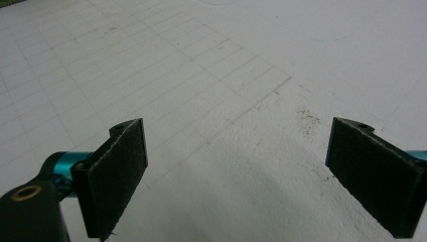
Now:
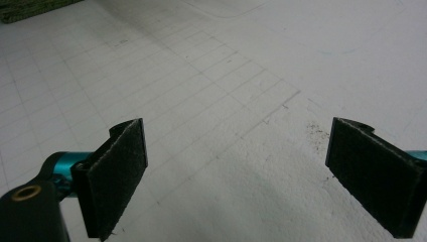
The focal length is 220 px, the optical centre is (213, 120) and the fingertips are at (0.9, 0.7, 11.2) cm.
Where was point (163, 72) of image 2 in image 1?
[154, 59]
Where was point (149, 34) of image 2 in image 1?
[139, 22]
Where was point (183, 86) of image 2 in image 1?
[174, 73]
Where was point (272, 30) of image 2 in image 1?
[264, 18]
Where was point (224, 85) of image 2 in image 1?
[215, 71]
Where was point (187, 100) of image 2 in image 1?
[178, 86]
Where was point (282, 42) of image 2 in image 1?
[274, 30]
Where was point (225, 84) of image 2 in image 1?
[216, 70]
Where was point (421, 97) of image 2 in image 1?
[409, 82]
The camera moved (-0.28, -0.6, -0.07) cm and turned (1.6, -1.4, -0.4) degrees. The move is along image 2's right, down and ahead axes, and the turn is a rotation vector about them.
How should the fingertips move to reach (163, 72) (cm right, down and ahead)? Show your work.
Same point in image 1: (154, 59)
Lens distortion: small
Without the rotation = (154, 59) rotated by (-1.6, 1.4, 0.4) degrees = (161, 66)
Parallax in y = 66 - 72 = -6 px, too small to triangulate
Estimated depth: about 21.4 cm
Right of the camera = (x - centre x) * depth / focal length = (163 - 213) * 21.4 / 220 = -4.9 cm
Down from the camera = (y - centre y) * depth / focal length = (72 - 120) * 21.4 / 220 = -4.7 cm
Offset = (right, down, depth) - fingertips = (-4.9, -4.7, 21.4) - (0.9, 0.7, 11.2) = (-5.8, -5.4, 10.2) cm
Between the fingers? no
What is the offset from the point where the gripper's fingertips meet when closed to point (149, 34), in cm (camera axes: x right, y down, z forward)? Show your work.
Same point in image 1: (139, 22)
Lens distortion: small
Without the rotation = (139, 22) rotated by (-1.6, 1.4, 0.4) degrees = (146, 30)
Parallax in y = 30 - 34 = -4 px, too small to triangulate
Estimated depth: about 25.9 cm
Right of the camera = (x - centre x) * depth / focal length = (149 - 213) * 25.9 / 220 = -7.5 cm
Down from the camera = (y - centre y) * depth / focal length = (34 - 120) * 25.9 / 220 = -10.1 cm
Offset = (right, down, depth) - fingertips = (-7.5, -10.1, 25.9) - (0.9, 0.7, 11.2) = (-8.4, -10.8, 14.7) cm
Between the fingers? no
